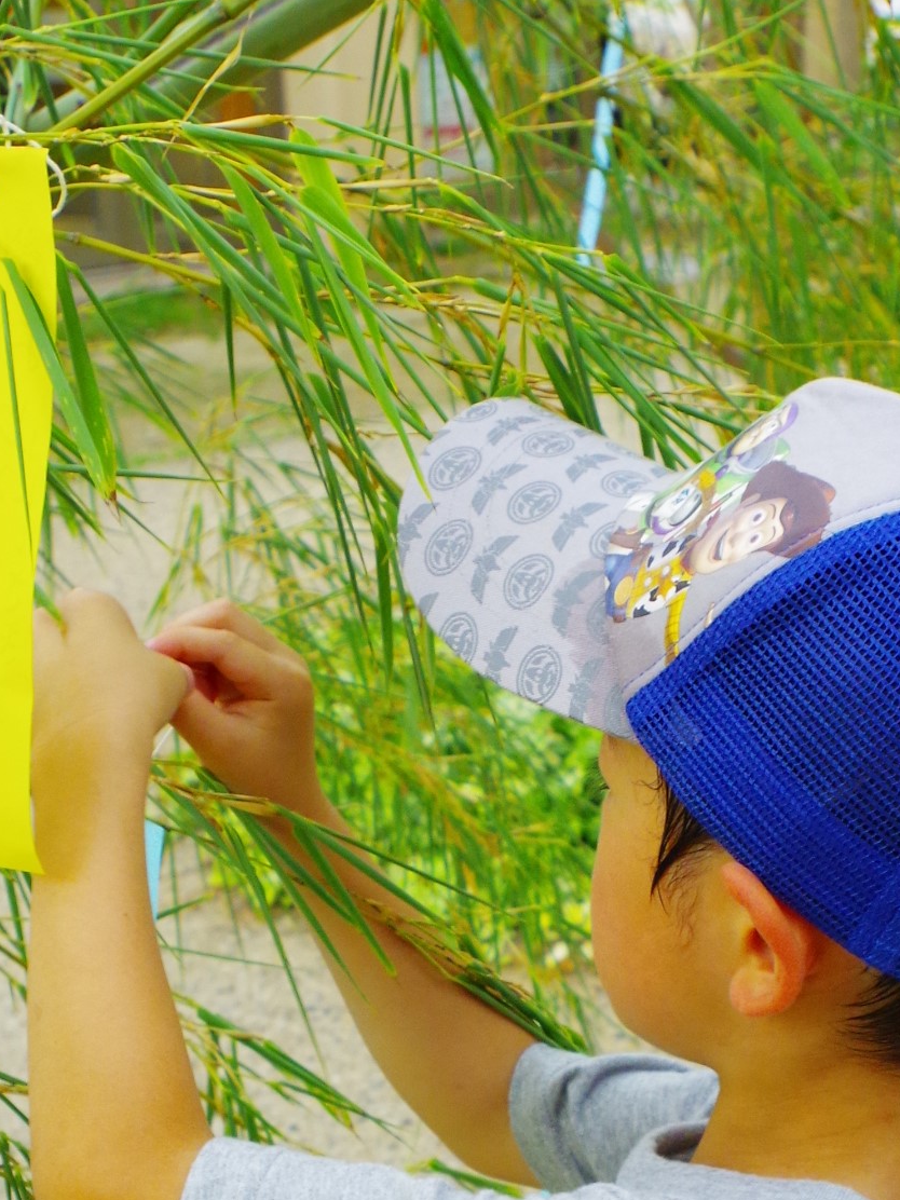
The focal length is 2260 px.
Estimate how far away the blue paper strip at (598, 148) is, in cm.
132.0
